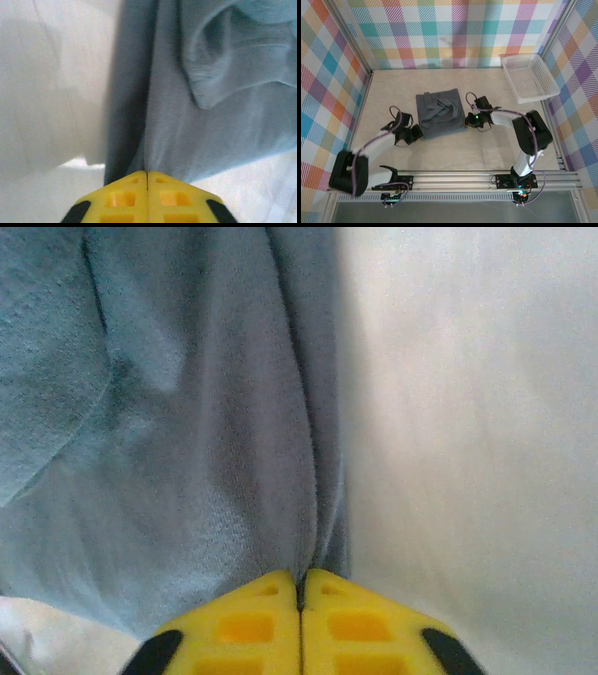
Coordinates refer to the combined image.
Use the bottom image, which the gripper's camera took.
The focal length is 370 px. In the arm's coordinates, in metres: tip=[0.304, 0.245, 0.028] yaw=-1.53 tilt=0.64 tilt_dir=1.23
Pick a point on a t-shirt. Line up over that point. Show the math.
T-shirt: at (188, 461)
Where the gripper would land: (328, 565)
Error right in the picture ~ -0.055 m
Error up in the picture ~ 0.023 m
Picture right, in the arm's axes = (cos(yaw), sin(yaw)) = (cos(-1.53), sin(-1.53)) = (0.041, -0.999)
Picture up, in the arm's axes = (-sin(yaw), cos(yaw)) = (0.999, 0.041)
Move = error right * picture right + error up * picture up = -0.055 * (0.041, -0.999) + 0.023 * (0.999, 0.041) = (0.021, 0.056) m
Goal = tip + move = (0.304, 0.245) + (0.021, 0.056) = (0.325, 0.301) m
Length of the move = sqrt(0.021**2 + 0.056**2) = 0.060 m
Already lined up (within 0.02 m)? 0.060 >= 0.02, so no
